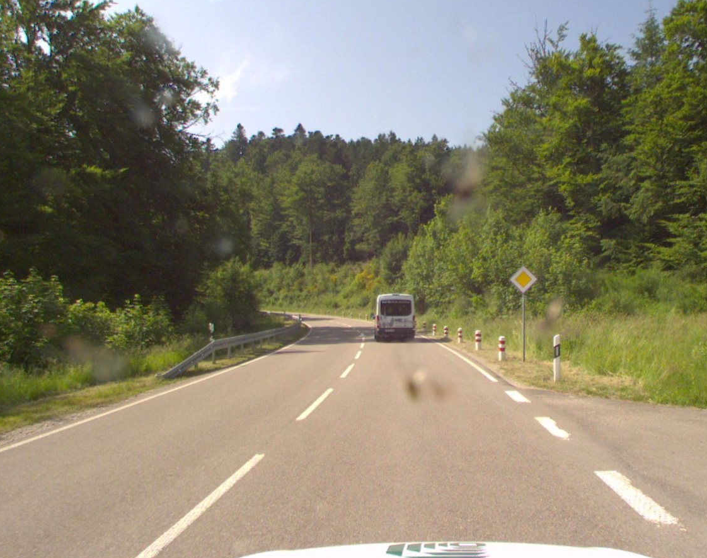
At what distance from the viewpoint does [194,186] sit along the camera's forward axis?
57533 millimetres

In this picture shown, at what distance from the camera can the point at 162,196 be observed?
46.1m

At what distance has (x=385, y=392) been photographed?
38.3 ft

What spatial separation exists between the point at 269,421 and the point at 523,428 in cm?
370

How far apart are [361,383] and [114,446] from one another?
20.6ft

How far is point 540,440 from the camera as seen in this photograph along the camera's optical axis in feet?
22.4

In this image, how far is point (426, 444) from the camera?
273 inches

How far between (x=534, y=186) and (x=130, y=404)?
129ft

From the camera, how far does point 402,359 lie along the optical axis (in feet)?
64.1

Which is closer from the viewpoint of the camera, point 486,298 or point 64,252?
point 64,252

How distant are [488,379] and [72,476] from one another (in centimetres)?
894

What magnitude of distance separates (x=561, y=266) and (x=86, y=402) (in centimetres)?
2423

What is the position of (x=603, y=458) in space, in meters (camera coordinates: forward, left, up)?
(5.88, -2.57, -1.80)

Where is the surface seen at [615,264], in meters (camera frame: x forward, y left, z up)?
(39.28, -17.69, 0.99)

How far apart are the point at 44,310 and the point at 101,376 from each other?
2.31 meters

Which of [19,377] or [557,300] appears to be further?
[557,300]

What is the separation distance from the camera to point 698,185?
110 ft

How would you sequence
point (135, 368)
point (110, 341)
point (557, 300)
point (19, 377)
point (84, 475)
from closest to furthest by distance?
point (84, 475) → point (19, 377) → point (135, 368) → point (110, 341) → point (557, 300)

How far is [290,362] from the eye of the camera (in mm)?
19777

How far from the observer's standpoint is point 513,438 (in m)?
7.06

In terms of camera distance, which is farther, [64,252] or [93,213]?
[93,213]

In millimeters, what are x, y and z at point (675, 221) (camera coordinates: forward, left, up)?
(35265, -19691, 3489)

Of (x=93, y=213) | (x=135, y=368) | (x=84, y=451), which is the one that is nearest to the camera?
(x=84, y=451)
